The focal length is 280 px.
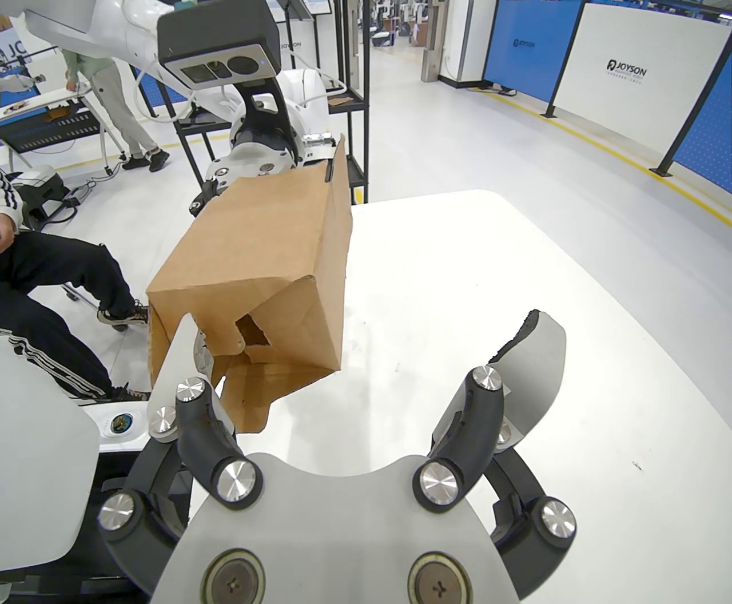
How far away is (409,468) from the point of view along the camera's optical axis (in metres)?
0.06

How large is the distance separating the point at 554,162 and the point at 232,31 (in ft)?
9.67

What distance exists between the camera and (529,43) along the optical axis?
2740 millimetres

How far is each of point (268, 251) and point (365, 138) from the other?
1247 millimetres

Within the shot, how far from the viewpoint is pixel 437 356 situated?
13.86 inches

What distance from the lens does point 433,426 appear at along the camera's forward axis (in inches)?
11.73

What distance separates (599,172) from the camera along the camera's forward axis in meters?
2.00

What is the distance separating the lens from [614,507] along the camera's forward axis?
23.1 centimetres

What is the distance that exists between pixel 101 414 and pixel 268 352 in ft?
2.55

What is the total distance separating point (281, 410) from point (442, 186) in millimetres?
2139

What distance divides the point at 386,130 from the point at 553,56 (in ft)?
6.62

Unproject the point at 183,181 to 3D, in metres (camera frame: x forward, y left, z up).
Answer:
(2.424, 1.396, 1.093)

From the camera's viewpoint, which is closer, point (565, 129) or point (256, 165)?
point (256, 165)

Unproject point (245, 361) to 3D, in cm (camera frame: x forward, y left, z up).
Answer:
(17.0, 5.9, -3.6)

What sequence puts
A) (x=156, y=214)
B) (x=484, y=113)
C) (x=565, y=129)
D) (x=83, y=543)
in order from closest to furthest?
(x=83, y=543)
(x=156, y=214)
(x=565, y=129)
(x=484, y=113)

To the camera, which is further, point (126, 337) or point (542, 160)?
point (542, 160)

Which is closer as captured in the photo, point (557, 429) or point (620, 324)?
point (557, 429)

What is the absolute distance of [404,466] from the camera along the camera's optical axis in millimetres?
63

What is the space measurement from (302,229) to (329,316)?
46 millimetres

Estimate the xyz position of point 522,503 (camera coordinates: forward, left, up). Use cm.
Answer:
(6.9, -4.9, -5.3)

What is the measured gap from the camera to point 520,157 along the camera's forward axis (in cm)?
225.1

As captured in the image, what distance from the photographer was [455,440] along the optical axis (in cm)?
6.4

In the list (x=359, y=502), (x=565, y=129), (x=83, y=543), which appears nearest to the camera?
(x=359, y=502)
